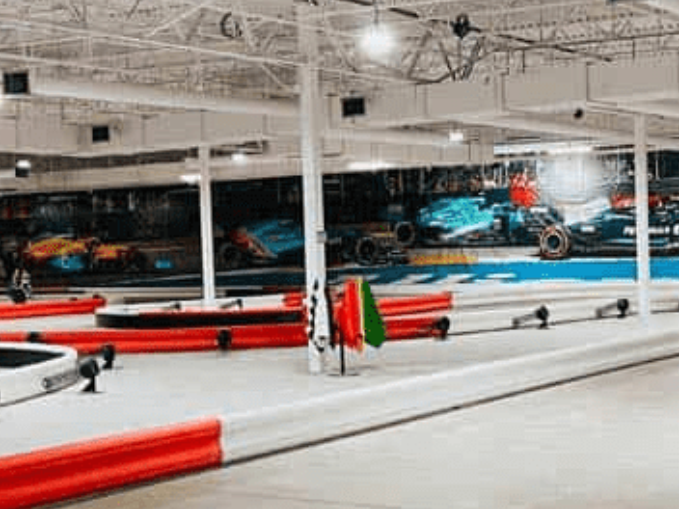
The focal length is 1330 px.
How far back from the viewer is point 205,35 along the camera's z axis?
1695 cm

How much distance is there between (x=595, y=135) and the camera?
75.5 feet

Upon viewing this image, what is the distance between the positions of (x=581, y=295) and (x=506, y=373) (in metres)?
16.2

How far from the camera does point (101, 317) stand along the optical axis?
19870mm

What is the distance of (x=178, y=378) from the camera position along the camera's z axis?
43.6 feet

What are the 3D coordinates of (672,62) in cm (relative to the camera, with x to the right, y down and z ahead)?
(394, -227, 1572)

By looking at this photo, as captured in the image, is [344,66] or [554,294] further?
[554,294]

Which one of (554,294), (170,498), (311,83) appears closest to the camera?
(170,498)

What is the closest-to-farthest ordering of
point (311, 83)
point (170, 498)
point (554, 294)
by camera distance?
point (170, 498), point (311, 83), point (554, 294)

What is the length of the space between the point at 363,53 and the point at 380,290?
12390mm

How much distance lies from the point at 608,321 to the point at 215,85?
23.8 ft

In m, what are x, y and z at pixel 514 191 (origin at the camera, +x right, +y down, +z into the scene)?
(3.97, -1.42, 30.19)

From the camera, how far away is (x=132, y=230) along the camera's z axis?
118ft

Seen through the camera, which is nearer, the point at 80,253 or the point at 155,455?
the point at 155,455

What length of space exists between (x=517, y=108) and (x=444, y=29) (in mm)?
1376

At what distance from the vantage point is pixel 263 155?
2677 centimetres

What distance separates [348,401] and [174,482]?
1.91m

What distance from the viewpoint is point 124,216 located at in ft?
119

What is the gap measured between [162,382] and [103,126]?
1043 cm

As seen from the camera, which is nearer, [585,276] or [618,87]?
[618,87]

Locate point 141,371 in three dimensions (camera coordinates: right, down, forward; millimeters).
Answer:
(-2096, 1246, 14219)

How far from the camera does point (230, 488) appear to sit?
7063 millimetres

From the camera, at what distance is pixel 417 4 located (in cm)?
1376
